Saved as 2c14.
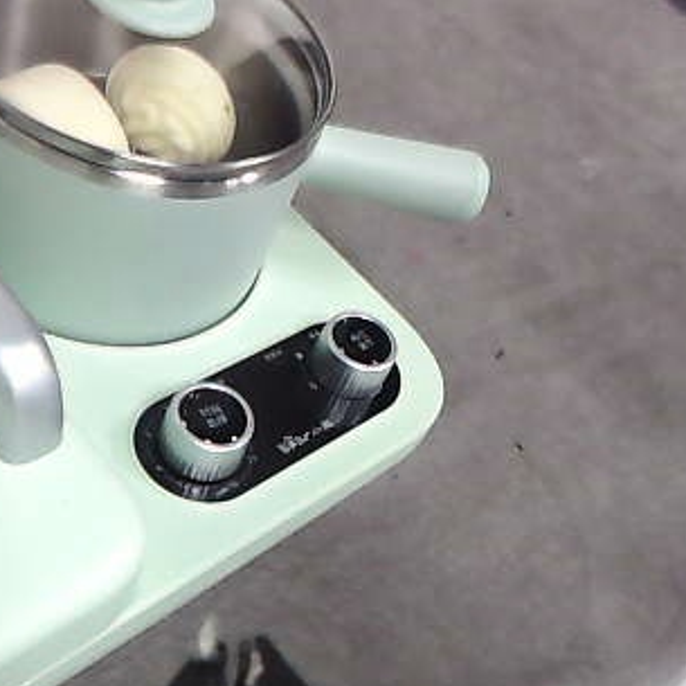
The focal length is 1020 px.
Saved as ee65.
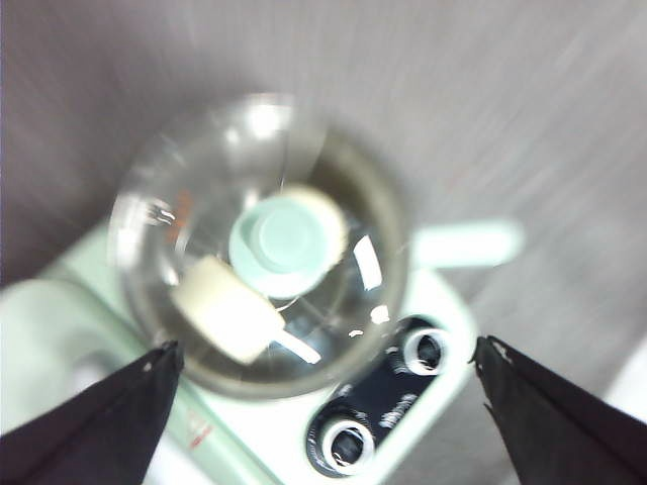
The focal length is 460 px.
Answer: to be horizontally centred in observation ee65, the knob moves left.
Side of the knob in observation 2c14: left.
